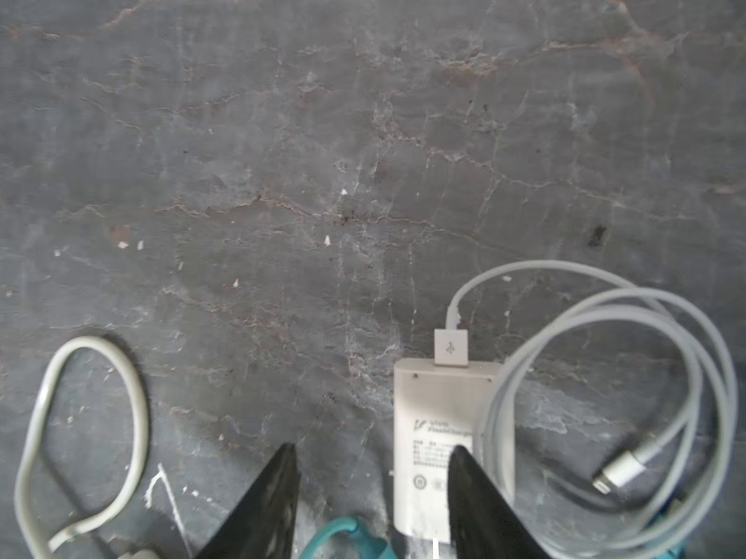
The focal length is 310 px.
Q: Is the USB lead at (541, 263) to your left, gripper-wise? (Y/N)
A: N.
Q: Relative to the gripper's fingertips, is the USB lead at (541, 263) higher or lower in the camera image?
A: Higher.
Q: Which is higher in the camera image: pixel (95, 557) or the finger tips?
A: The finger tips.
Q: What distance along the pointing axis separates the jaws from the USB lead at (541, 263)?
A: 6 cm.
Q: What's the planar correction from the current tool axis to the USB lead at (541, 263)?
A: Right by 7 cm; up by 3 cm.
